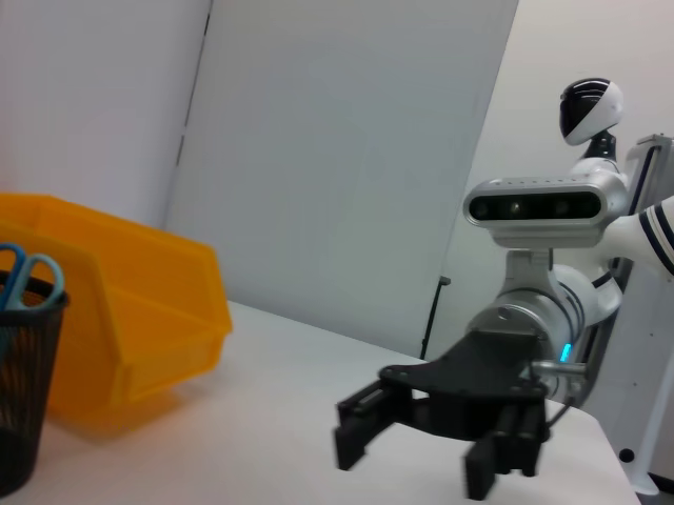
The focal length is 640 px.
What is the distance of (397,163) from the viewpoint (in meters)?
0.848

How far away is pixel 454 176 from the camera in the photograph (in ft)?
2.732

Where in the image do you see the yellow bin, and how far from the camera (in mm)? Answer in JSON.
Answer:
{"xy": [138, 317], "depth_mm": 547}

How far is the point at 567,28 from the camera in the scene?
2.559 m

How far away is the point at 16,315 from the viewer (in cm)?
31.4

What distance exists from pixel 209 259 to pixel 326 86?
0.415 m

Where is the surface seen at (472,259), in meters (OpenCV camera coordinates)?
(0.602, 0.018, 2.717)

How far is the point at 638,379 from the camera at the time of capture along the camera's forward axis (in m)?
1.961

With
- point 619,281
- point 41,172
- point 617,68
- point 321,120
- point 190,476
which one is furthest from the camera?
point 617,68

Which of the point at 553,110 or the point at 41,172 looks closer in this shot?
the point at 41,172

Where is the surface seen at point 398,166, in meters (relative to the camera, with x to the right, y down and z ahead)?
(0.091, -0.117, 0.848)

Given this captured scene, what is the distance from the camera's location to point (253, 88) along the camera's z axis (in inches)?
34.90

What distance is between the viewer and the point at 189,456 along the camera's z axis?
1.416 ft

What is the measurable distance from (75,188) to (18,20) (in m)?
0.195

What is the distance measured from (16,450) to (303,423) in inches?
9.48

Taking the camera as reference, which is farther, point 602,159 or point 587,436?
point 602,159

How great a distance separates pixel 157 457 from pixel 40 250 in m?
0.155

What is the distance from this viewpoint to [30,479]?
1.184 ft
